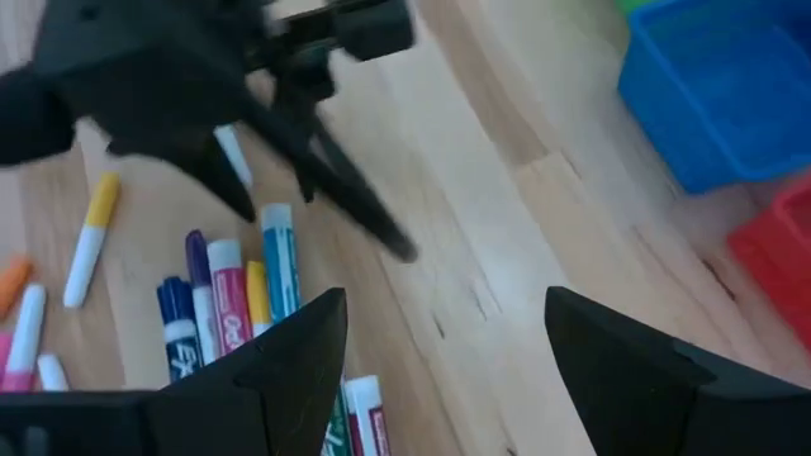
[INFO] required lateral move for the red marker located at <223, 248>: Left
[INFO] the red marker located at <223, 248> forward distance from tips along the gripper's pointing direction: 12.8 centimetres
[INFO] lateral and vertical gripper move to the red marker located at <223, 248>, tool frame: Left: 12.0 centimetres; down: 4.0 centimetres
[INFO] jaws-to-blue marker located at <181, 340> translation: Left: 13.7 centimetres; down: 8.2 centimetres; forward: 9.6 centimetres
